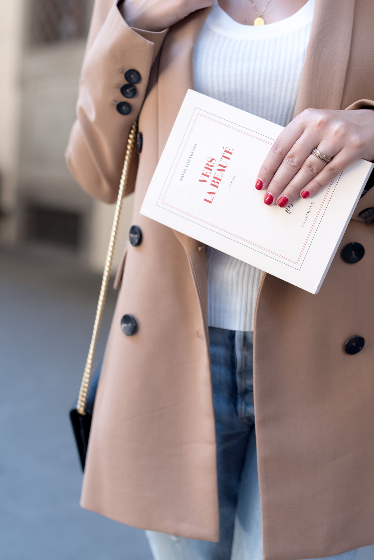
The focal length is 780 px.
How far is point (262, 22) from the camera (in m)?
0.866
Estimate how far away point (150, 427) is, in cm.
90.1
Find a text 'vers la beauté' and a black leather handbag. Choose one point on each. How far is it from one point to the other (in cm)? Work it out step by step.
Text 'vers la beauté': at (216, 174), depth: about 79.9 cm
Black leather handbag: at (87, 382), depth: about 99.8 cm
Difference across the image: about 28.7 cm
Depth difference = 99.8 - 79.9 = 19.9 cm
Straight-line distance = sqrt(difference across the image^2 + depth difference^2) = sqrt(28.7^2 + 19.9^2) = 34.9 cm
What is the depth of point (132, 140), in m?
0.946
